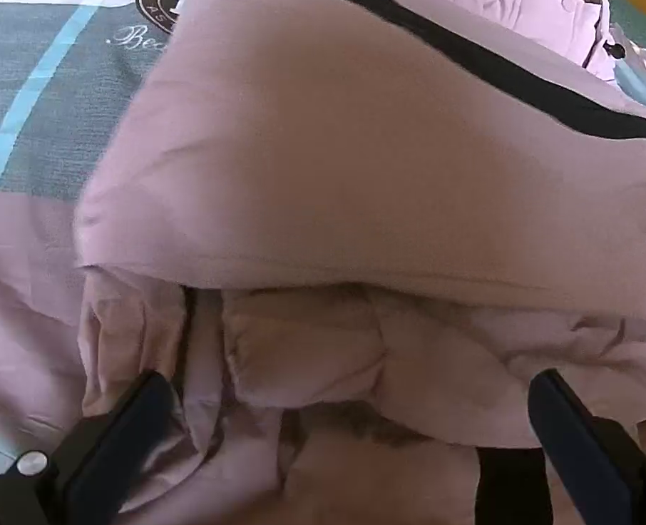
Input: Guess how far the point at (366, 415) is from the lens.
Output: About 13.6 centimetres.
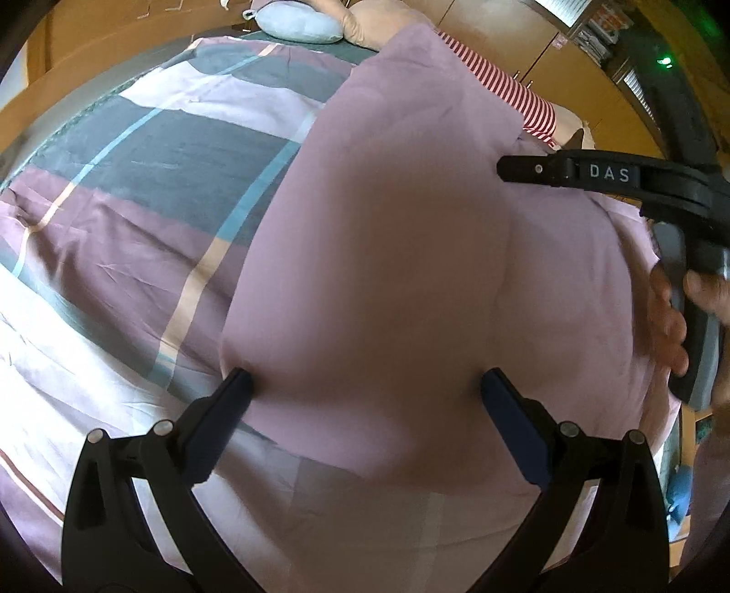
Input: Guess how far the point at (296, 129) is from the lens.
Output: About 28.4 centimetres.
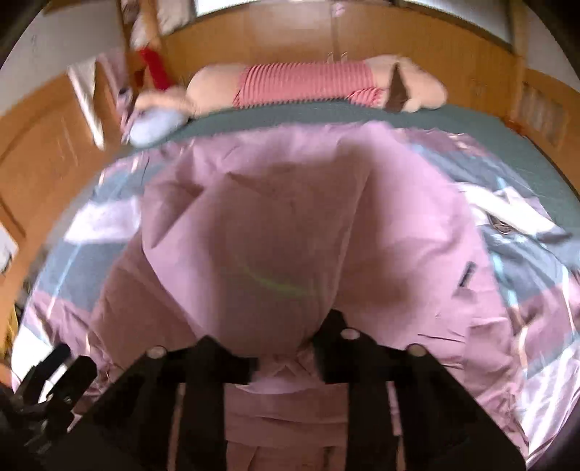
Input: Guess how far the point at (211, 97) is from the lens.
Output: About 71.3 centimetres.
